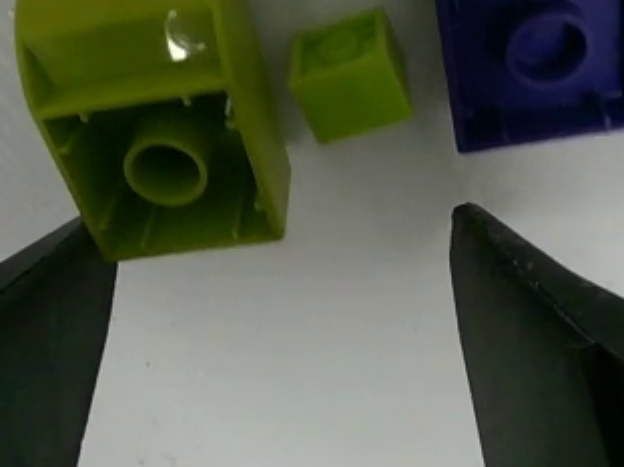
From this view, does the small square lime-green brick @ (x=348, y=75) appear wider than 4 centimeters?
No.
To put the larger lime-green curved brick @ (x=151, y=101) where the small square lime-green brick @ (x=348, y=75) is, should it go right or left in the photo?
Right.
